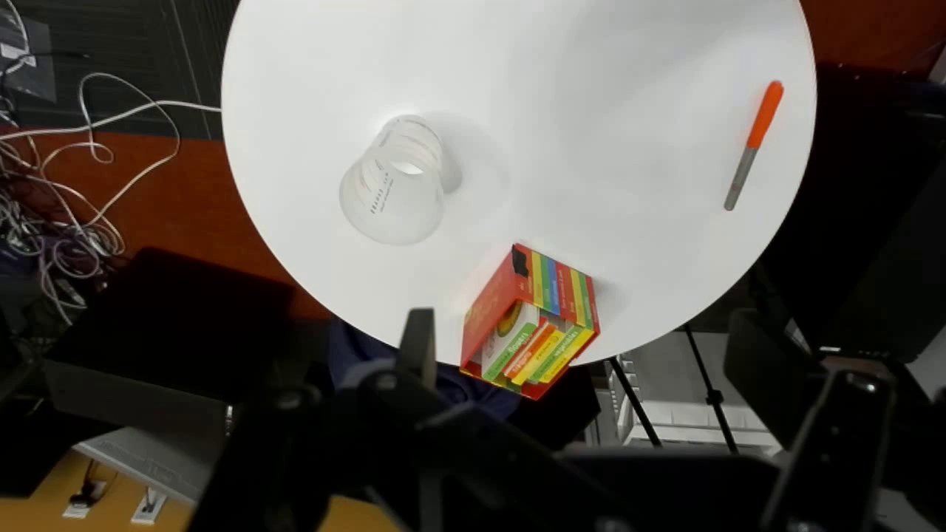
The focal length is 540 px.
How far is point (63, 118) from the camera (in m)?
1.51
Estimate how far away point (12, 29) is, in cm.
135.6
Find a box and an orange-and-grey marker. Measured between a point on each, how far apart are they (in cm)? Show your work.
Box: at (530, 324), depth ≈ 55.4 cm
Orange-and-grey marker: at (773, 93), depth ≈ 50.4 cm
Gap in the image plane ≈ 31.1 cm
Depth gap = 55.4 - 50.4 = 5.0 cm
Total distance = √(gap in the image plane² + depth gap²) = √(31.1² + 5.0²) = 31.5 cm
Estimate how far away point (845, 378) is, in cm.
11.9
